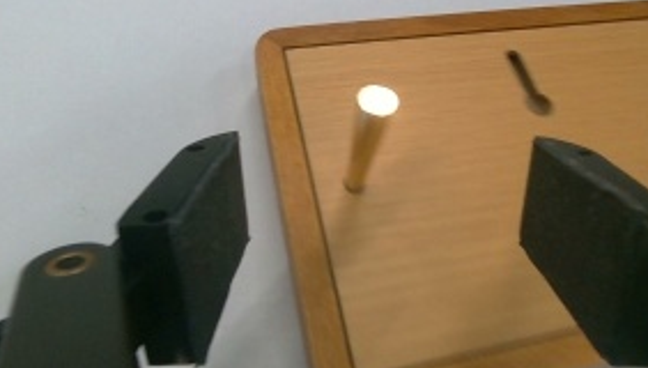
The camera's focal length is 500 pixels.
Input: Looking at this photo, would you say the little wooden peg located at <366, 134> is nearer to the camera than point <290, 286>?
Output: Yes
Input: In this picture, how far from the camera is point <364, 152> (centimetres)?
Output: Depth: 11.8 cm.
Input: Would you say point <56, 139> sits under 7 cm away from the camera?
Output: No
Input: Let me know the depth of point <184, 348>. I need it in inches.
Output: Point <184, 348> sits about 3.1 in away.
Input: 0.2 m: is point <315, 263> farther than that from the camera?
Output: No
